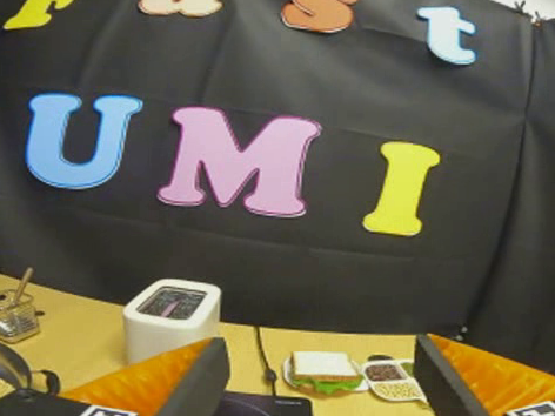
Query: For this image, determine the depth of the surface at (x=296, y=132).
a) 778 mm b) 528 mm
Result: a)
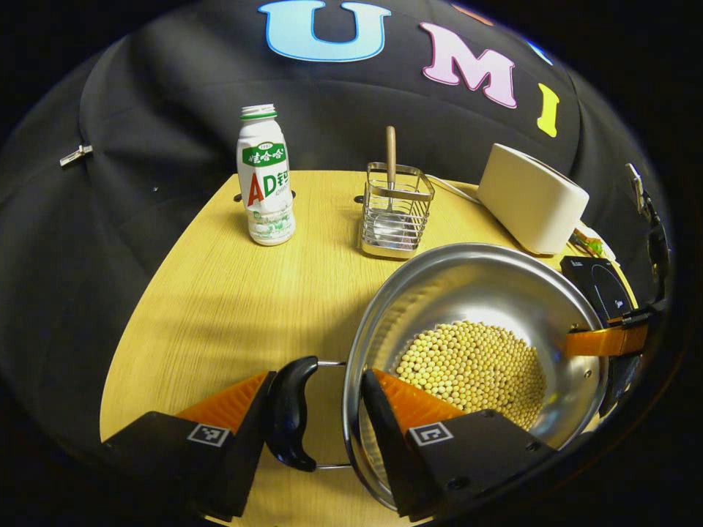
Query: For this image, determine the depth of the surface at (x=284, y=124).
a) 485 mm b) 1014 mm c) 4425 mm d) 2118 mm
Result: a)
